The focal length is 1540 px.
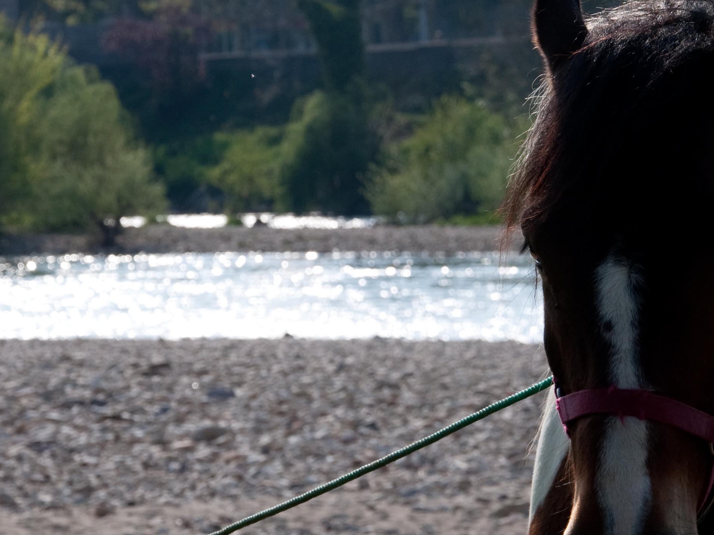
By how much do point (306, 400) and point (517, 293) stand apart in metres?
12.6

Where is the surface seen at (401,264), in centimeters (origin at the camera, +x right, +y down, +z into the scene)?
(102, -6, 3530)

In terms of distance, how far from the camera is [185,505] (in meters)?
10.3

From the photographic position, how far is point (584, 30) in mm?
2423

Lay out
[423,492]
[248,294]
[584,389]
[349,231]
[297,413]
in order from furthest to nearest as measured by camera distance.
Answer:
[349,231] > [248,294] > [297,413] > [423,492] > [584,389]

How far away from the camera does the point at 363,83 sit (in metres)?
48.9

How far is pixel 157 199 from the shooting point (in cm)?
4382

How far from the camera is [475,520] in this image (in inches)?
373

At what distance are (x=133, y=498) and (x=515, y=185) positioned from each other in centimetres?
850

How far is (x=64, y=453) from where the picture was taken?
472 inches

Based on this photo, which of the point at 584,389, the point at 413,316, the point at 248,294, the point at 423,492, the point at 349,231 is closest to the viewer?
the point at 584,389

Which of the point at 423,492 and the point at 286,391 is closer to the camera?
the point at 423,492

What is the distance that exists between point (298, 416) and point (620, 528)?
37.6 ft

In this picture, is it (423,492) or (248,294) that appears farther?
(248,294)

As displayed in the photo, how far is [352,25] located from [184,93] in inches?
449

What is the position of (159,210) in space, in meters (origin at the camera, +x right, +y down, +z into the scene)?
(-5.62, -1.63, 44.01)

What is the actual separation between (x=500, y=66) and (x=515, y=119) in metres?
3.92

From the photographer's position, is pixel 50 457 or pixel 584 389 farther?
pixel 50 457

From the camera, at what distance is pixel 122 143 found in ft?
145

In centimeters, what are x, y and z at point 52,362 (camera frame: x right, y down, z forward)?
(-329, 103, 1679)

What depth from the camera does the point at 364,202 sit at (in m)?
47.2

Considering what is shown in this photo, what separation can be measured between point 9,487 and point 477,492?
3.29 metres

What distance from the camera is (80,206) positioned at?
42.6 meters
